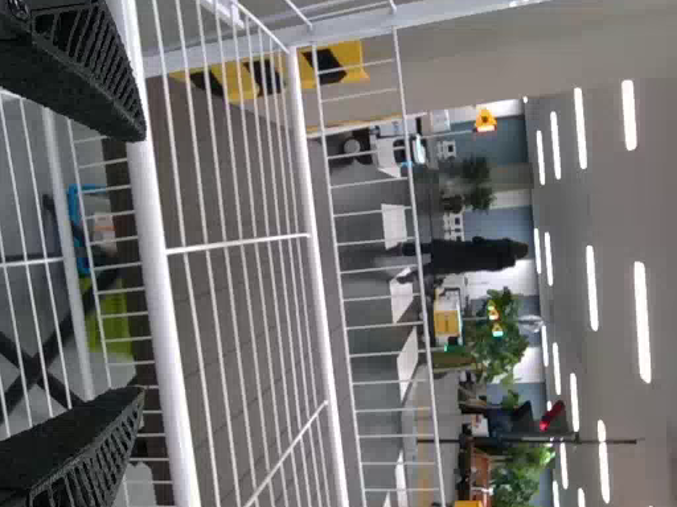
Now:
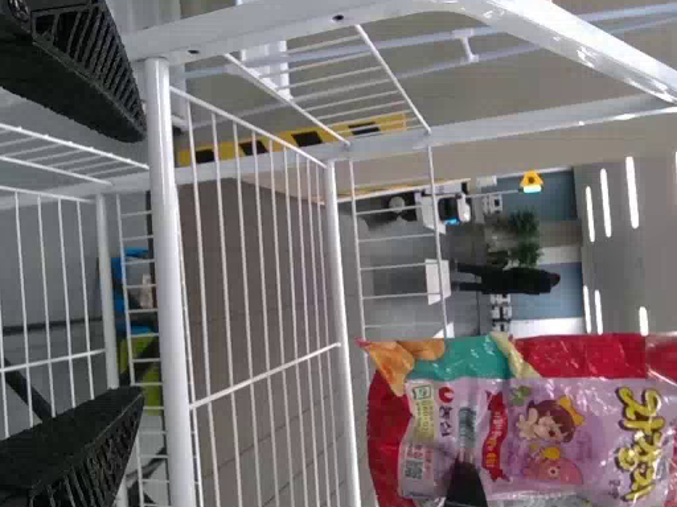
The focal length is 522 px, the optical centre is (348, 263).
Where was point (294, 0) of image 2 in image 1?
out of view
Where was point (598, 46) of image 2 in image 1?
out of view
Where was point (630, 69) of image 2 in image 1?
out of view
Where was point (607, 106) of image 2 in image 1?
out of view
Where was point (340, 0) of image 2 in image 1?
out of view
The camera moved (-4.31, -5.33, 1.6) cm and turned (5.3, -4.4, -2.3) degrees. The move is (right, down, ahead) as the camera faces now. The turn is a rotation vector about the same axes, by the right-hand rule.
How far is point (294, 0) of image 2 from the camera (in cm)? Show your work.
In image 1: out of view, so can't triangulate
Depth by eye ~ 23.2 cm
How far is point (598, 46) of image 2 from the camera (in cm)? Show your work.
In image 1: out of view, so can't triangulate
Depth by eye ~ 28.8 cm
